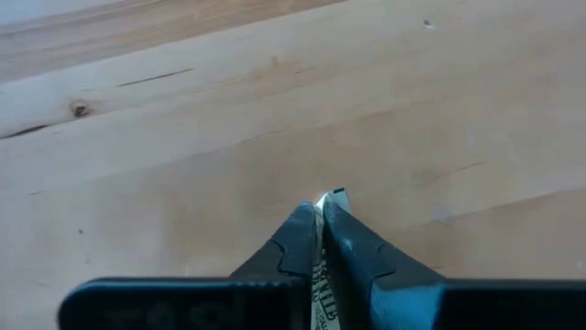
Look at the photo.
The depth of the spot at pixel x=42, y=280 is 4.1 in.
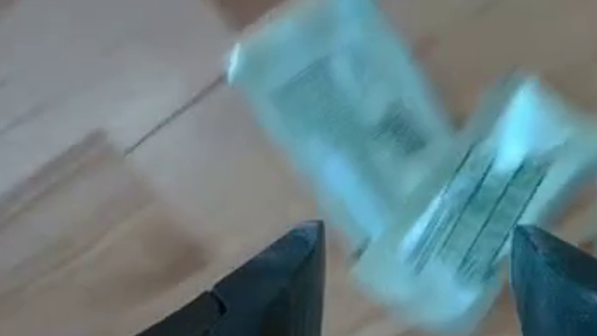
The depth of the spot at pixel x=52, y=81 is 5.2 in.
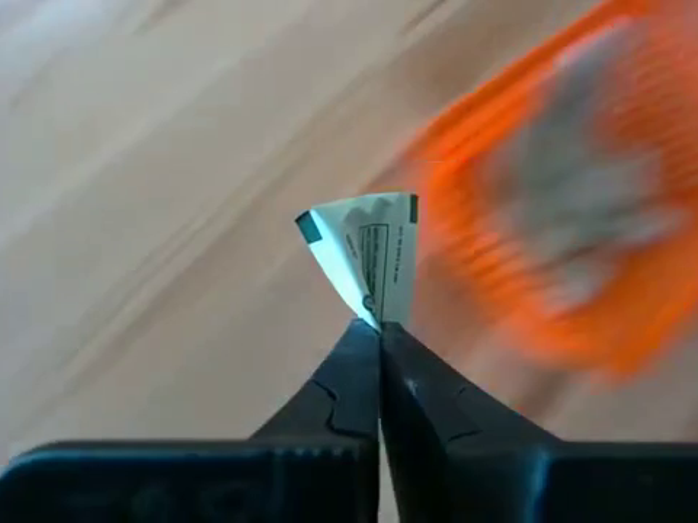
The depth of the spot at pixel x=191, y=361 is 7.7 in.
